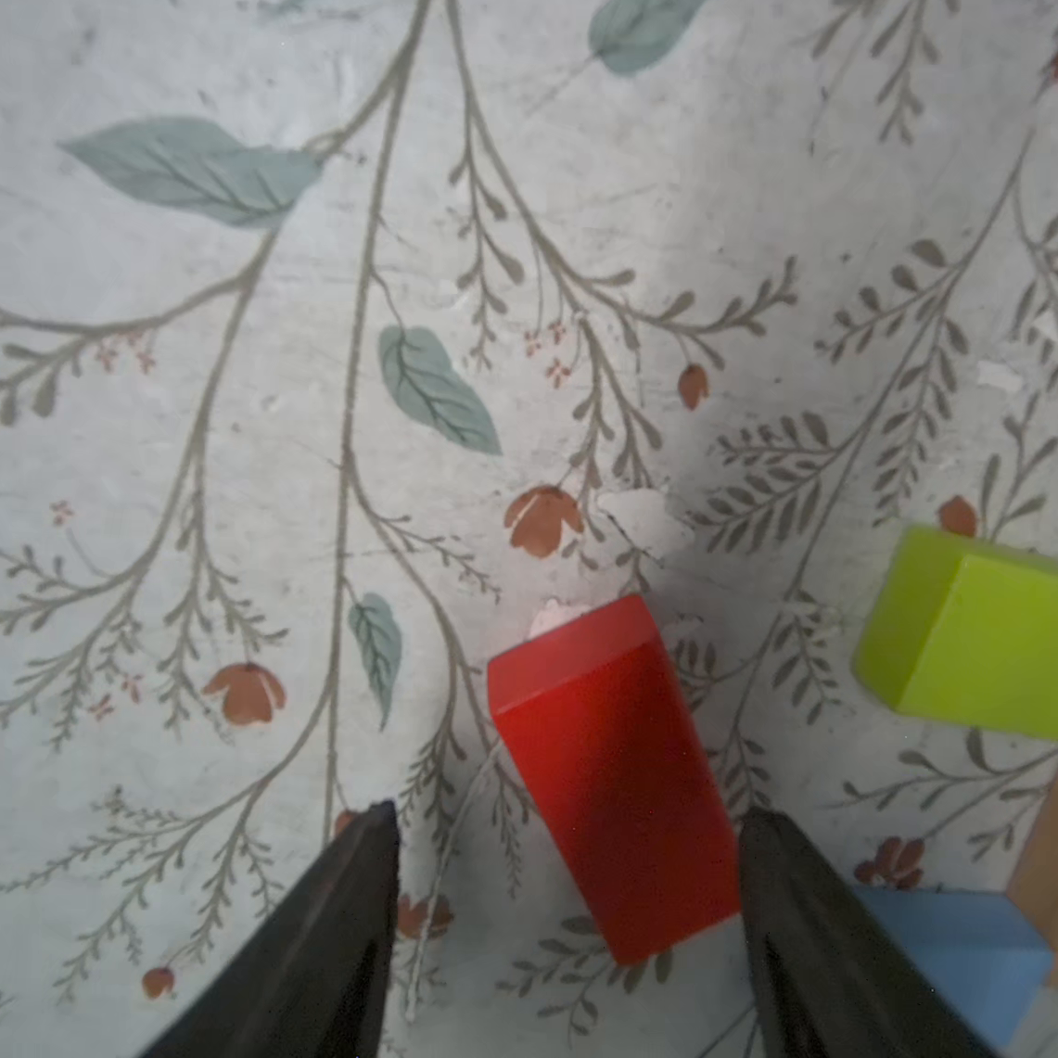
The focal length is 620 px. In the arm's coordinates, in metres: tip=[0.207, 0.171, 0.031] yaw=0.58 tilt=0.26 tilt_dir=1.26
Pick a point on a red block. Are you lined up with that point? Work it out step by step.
Red block: at (613, 773)
Going straight down, the gripper lands at: (570, 799)
Error right in the picture ≈ 0.006 m
Error up in the picture ≈ 0.004 m
Picture right, in the arm's axes = (cos(yaw), sin(yaw)) = (cos(0.58), sin(0.58)) = (0.836, 0.548)
Picture up, in the arm's axes = (-sin(yaw), cos(yaw)) = (-0.548, 0.836)
Move = error right * picture right + error up * picture up = 0.006 * (0.836, 0.548) + 0.004 * (-0.548, 0.836) = (0.003, 0.007) m
New position = tip + move = (0.207, 0.171) + (0.003, 0.007) = (0.210, 0.178) m
Distance to move = sqrt(0.003^2 + 0.007^2) = 0.008 m
Lined up (within 0.02 m)? 0.008 < 0.02, so yes
